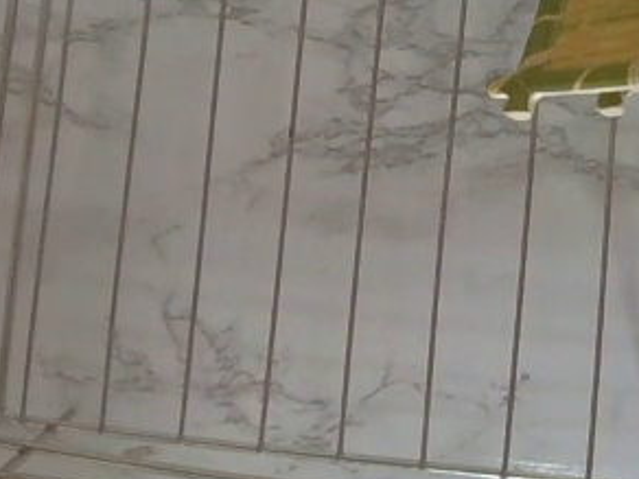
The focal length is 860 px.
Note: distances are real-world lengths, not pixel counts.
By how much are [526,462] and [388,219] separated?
10.9 cm

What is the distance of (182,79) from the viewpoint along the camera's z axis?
0.355 m

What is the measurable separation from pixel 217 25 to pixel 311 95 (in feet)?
0.162

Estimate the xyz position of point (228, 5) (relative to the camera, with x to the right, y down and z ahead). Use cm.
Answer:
(-3.8, -9.7, 35.8)

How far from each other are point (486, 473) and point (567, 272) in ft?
0.280

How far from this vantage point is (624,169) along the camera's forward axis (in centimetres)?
35.0

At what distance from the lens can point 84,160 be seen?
0.353 meters

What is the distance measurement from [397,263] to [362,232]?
0.061 ft

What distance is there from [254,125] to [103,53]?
0.071 metres

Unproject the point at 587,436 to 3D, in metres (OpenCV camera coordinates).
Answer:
(0.104, 0.077, 0.341)

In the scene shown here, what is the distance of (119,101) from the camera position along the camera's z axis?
1.164 ft

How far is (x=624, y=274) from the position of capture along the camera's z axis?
346 mm

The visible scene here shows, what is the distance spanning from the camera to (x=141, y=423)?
1.126 ft

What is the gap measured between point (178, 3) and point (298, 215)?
4.04 inches

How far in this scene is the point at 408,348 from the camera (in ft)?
1.131

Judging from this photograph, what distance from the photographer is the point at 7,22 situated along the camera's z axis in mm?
358

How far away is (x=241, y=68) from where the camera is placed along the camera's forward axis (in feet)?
1.166

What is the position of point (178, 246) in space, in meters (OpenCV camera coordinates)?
(-0.058, 0.003, 0.349)
